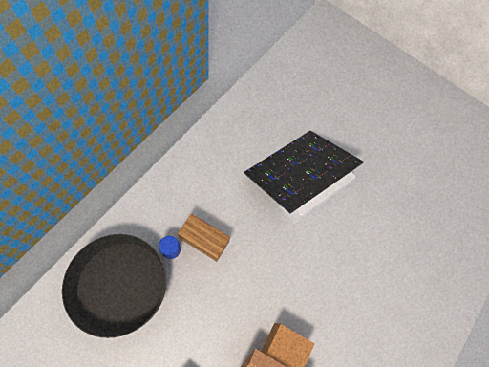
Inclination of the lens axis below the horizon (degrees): 69
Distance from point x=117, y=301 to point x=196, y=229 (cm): 16.3
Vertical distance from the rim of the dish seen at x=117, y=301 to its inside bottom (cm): 4.7
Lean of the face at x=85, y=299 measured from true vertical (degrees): 90
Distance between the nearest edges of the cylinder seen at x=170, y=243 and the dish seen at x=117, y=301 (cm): 0.5
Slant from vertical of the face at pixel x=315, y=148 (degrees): 58
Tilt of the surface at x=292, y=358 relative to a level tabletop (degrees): 0
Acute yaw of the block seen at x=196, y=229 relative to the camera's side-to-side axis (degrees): 31
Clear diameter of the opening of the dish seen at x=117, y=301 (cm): 14.3
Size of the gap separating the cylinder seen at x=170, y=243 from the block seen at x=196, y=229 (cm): 0.7
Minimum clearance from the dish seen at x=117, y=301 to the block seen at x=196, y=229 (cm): 4.1
